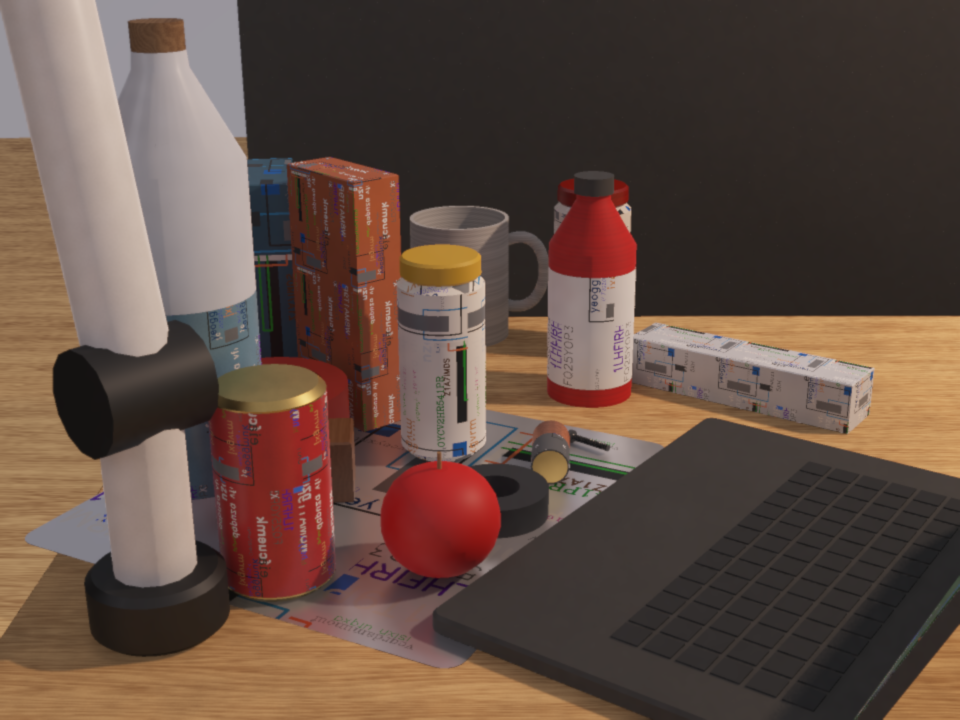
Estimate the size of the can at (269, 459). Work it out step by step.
Real span ≈ 13.3 cm
Opposite edges: (265, 364), (277, 601)
Span in pixels = sqrt((277 - 265)^2 + (601 - 364)^2) = 237 px
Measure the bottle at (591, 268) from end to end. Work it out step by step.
Real span ≈ 18.0 cm
Opposite edges: (590, 407), (593, 171)
Span in pixels = sqrt((593 - 590)^2 + (407 - 171)^2) = 236 px
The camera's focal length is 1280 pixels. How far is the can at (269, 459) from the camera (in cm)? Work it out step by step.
Depth = focal length * real span / span in pixels = 1280 * 13.3 / 237 = 71.8 cm
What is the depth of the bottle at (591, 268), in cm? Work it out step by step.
Depth = focal length * real span / span in pixels = 1280 * 18.0 / 236 = 97.6 cm
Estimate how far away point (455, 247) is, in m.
0.889
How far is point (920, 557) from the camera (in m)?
0.741
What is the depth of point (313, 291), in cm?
95.7
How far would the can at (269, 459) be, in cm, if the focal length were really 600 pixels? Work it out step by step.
Depth = focal length * real span / span in pixels = 600 * 13.3 / 237 = 33.7 cm
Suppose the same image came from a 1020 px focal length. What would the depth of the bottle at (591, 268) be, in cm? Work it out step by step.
Depth = focal length * real span / span in pixels = 1020 * 18.0 / 236 = 77.8 cm
